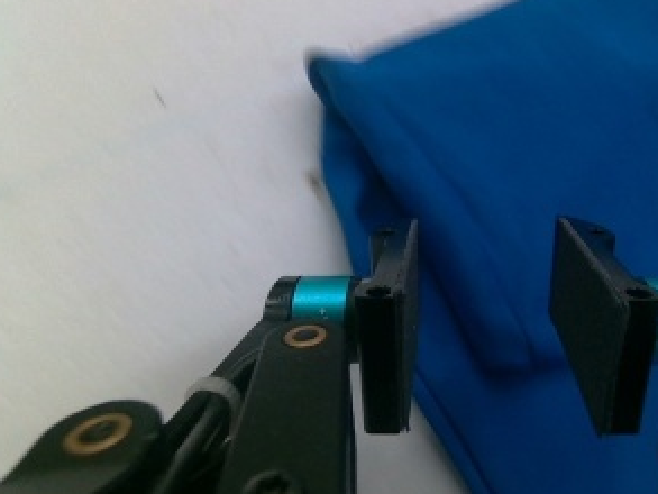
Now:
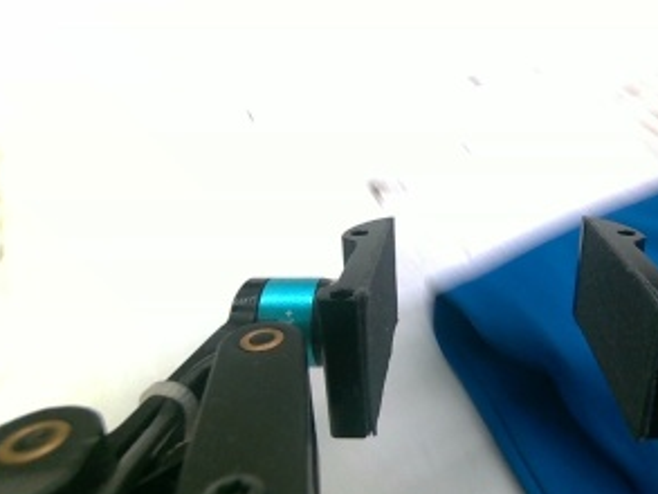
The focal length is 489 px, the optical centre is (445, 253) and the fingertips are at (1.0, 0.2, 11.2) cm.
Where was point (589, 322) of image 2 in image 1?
[561, 319]
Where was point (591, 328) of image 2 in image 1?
[563, 326]
